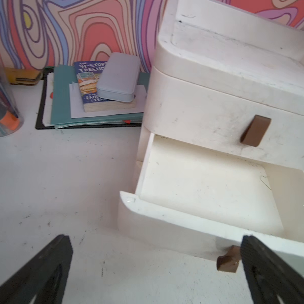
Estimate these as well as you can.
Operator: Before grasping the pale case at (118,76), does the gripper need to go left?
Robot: Yep.
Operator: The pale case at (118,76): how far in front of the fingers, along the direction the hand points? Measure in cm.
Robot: 40.5 cm.
